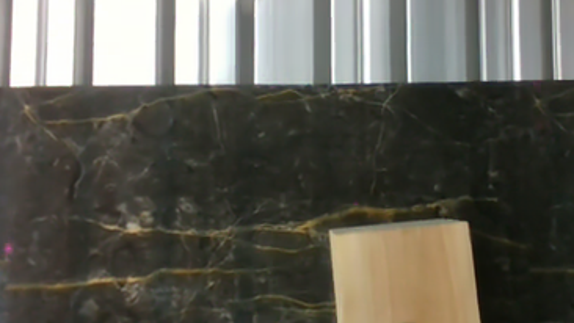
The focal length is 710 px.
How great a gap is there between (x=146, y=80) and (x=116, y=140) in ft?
0.11

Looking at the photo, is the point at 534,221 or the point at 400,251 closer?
the point at 400,251

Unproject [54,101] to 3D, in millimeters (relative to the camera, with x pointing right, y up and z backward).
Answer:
(-116, 30, -366)

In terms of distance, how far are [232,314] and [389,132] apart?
121 mm

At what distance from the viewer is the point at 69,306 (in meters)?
0.36

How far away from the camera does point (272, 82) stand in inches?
14.43

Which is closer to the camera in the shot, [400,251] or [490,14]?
[400,251]

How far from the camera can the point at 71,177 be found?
14.30 inches

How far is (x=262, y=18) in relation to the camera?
14.52 inches

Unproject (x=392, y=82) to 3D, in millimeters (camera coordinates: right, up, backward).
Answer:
(55, 41, -365)

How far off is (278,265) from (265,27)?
0.402 ft

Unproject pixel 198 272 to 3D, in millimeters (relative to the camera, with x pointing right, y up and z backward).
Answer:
(-44, -55, -359)

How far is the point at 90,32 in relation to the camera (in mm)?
369

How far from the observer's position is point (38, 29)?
370 mm

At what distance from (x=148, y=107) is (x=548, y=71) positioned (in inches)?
8.22

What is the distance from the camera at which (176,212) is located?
1.185ft

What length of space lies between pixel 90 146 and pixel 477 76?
20.1cm

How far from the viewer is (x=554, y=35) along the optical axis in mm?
365

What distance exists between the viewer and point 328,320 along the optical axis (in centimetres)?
35.6

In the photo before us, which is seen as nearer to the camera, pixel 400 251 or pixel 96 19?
pixel 400 251

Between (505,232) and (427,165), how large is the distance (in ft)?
0.17
